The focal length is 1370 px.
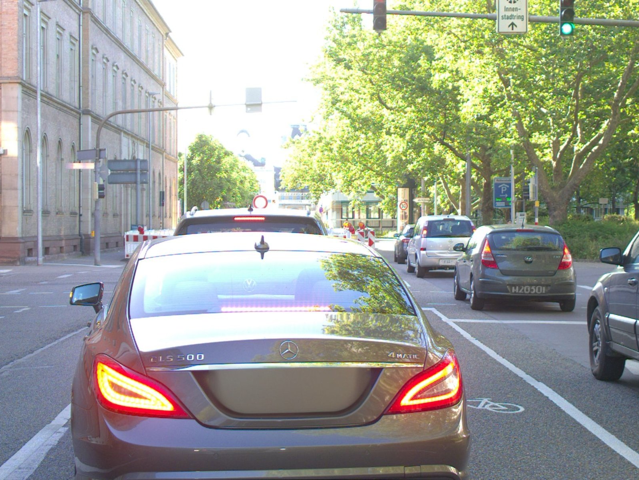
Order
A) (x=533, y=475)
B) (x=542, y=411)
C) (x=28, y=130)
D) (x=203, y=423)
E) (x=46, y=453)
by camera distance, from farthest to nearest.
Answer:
(x=28, y=130) → (x=542, y=411) → (x=46, y=453) → (x=533, y=475) → (x=203, y=423)

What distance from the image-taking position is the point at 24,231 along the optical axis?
145 feet

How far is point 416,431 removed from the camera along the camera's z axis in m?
5.77

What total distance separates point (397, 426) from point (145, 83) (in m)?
67.7

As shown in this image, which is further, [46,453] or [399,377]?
[46,453]

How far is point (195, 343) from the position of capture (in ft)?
18.8

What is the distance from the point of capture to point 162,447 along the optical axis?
5.60 meters

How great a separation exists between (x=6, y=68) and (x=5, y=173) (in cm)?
341

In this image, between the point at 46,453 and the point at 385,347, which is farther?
the point at 46,453

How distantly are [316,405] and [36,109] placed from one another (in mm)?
40955

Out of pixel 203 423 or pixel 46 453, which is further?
pixel 46 453

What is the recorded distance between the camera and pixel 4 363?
14.9 meters

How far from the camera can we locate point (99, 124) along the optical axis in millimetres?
56658

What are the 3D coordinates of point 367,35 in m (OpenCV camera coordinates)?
(2.47, -10.42, 70.11)

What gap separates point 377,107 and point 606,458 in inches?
2578

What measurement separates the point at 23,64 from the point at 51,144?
270cm

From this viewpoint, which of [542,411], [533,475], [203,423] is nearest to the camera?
[203,423]

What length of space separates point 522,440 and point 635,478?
1497 millimetres

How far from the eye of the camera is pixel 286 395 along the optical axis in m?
5.76

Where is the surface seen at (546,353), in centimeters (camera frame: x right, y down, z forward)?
(264, 131, 1595)

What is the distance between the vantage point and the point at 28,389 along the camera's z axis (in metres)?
12.6

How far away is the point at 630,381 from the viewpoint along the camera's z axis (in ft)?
41.9

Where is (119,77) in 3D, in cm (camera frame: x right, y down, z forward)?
(-916, -736, 6260)
